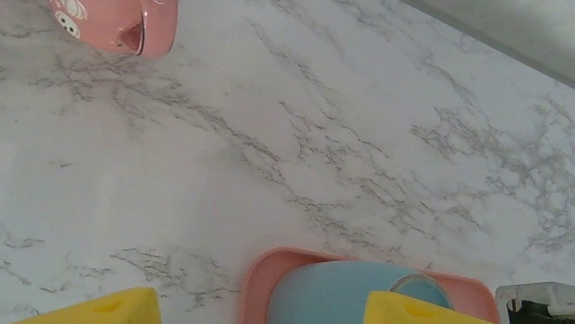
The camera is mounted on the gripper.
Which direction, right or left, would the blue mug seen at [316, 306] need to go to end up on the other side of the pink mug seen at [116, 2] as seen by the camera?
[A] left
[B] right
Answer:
[A] left
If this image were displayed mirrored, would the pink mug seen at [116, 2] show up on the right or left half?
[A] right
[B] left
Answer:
[A] right
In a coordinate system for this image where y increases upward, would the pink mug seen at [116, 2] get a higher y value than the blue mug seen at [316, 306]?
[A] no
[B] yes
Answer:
[B] yes
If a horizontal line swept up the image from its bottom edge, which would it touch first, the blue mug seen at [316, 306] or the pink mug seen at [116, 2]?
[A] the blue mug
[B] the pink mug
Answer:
[A] the blue mug
